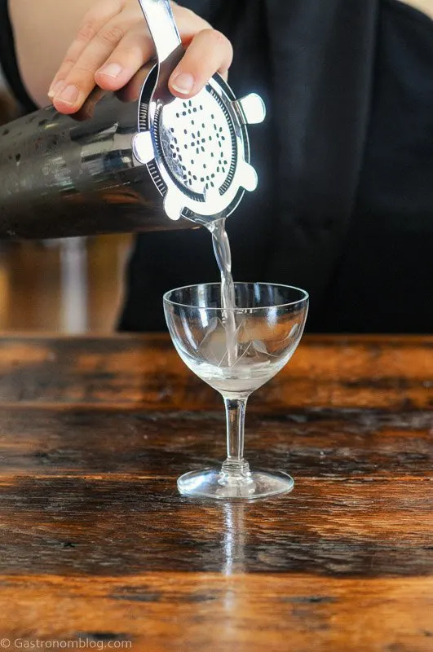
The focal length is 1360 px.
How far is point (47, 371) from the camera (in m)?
0.976
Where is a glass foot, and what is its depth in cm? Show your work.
Pixel: (234, 485)
Edges: (178, 484), (293, 484)
Span in the image = 293 - 178 = 115 px
Physical span ≈ 6.4 cm
Depth = focal length · physical span / span in the image = 1360 · 6.4 / 115 = 75.7 cm
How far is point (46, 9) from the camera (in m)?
1.049
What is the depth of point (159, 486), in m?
0.763
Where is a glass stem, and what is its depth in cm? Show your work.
Pixel: (235, 442)
Edges: (235, 398), (236, 481)
Span in the image = √((236 - 235)² + (481 - 398)²) = 83 px
Physical span ≈ 4.7 cm
Depth = focal length · physical span / span in the image = 1360 · 4.7 / 83 = 77.0 cm
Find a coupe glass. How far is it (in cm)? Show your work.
Pixel: (236, 367)
Edges: (232, 496), (237, 283)
Span in the image = √((237 - 232)² + (496 - 283)²) = 213 px
Physical span ≈ 12.0 cm
Depth = focal length · physical span / span in the image = 1360 · 12.0 / 213 = 76.6 cm
